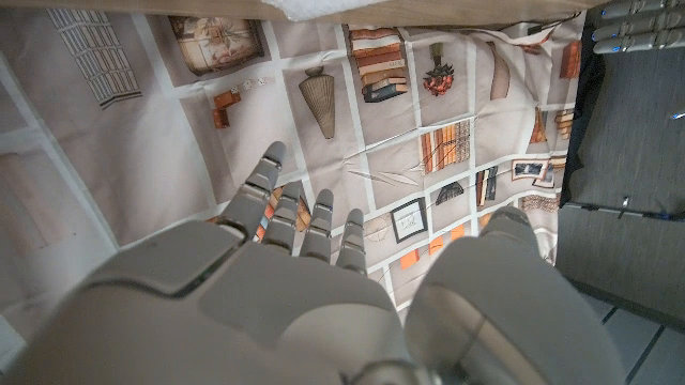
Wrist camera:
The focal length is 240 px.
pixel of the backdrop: x=140, y=140
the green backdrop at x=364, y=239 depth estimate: Green backdrop not visible
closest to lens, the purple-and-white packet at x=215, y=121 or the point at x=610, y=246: Purple-and-white packet not visible
